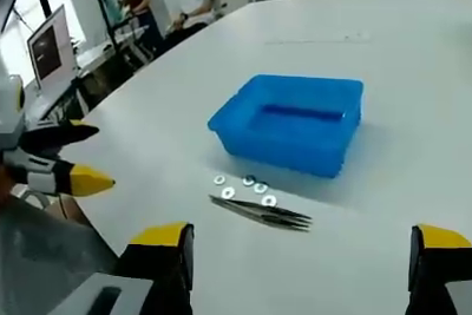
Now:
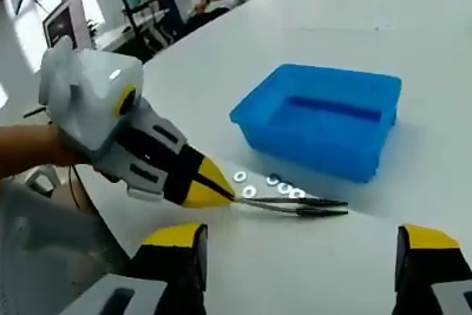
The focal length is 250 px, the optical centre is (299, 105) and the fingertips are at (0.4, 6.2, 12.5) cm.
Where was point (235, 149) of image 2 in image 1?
[213, 155]
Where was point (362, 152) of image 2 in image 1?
[328, 151]
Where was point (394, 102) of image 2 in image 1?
[357, 103]
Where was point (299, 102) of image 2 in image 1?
[271, 109]
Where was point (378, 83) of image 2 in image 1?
[341, 87]
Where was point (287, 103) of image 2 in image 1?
[260, 111]
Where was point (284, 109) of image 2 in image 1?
[258, 116]
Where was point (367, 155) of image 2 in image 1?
[333, 153]
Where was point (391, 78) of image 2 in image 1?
[353, 82]
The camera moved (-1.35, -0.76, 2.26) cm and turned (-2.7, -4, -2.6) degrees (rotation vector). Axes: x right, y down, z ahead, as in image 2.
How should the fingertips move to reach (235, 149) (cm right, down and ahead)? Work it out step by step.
Match in image 1: (213, 155)
Lens distortion: too large to triangulate
Depth: about 30.7 cm
Right of the camera: about -8.1 cm
Down from the camera: about 5.5 cm
From the fingertips = (right, down, depth) - fingertips = (-8.1, 5.5, 30.7) - (0.4, 6.2, 12.5) = (-8.5, -0.7, 18.2) cm
If I closed now, would that point be between the fingertips? no
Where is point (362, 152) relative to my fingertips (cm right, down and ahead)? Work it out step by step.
Match in image 1: (328, 151)
Lens distortion: too large to triangulate
Depth: about 20.1 cm
Right of the camera: about 5.3 cm
Down from the camera: about 3.9 cm
From the fingertips = (right, down, depth) - fingertips = (5.3, 3.9, 20.1) - (0.4, 6.2, 12.5) = (4.9, -2.3, 7.6) cm
If I closed now, would that point be between the fingertips? no
